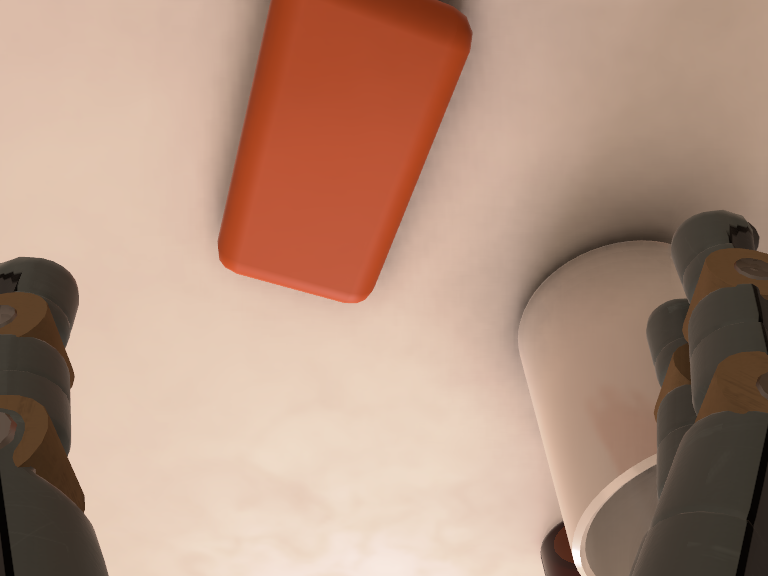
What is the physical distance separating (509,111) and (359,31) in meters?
0.055

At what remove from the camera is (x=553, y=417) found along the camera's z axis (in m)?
0.182

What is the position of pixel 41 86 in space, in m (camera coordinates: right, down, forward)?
(-0.102, -0.060, 0.182)

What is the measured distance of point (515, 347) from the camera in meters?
0.240

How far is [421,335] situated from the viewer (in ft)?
0.774

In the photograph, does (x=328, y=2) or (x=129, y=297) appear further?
(x=129, y=297)

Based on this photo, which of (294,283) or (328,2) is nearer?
(328,2)

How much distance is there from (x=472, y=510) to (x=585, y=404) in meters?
0.150

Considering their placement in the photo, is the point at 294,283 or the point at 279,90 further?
the point at 294,283

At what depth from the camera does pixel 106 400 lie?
25.4cm

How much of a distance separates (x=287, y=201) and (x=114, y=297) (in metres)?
0.087

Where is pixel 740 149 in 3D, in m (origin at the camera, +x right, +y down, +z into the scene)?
(0.114, -0.044, 0.195)

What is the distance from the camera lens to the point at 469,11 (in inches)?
6.74

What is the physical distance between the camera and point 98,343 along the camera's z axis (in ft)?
0.777

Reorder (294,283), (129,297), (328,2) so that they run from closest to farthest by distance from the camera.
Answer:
(328,2) < (294,283) < (129,297)

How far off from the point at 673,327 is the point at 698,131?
0.346ft

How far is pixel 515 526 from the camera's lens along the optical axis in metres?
0.305

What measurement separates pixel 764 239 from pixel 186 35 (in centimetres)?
20.2

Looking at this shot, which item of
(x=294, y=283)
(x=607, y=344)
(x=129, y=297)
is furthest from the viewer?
(x=129, y=297)

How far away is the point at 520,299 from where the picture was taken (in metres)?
0.227

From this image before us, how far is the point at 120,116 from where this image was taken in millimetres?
187

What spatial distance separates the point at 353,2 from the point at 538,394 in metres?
0.129

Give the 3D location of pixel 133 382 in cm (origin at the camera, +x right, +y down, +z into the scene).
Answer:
(-10.2, 3.9, 24.8)
